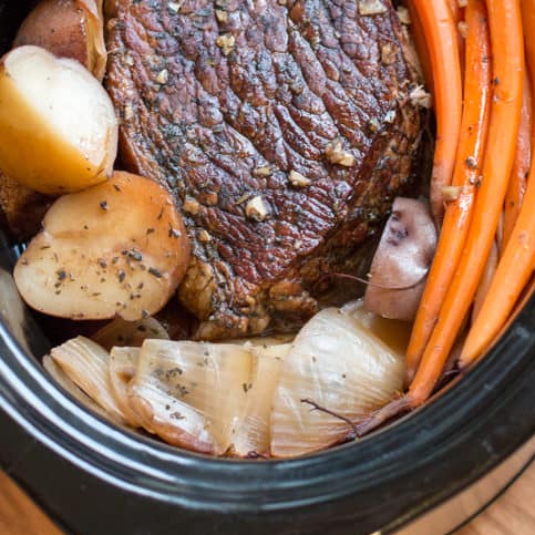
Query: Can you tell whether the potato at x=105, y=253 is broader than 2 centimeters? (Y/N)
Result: Y.
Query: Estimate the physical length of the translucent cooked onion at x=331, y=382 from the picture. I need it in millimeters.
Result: 52 millimeters.
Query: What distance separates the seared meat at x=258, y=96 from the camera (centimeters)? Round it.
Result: 53 centimeters.
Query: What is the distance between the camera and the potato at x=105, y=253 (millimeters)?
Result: 511 millimeters.
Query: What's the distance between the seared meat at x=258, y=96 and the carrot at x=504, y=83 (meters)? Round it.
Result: 0.08 meters.
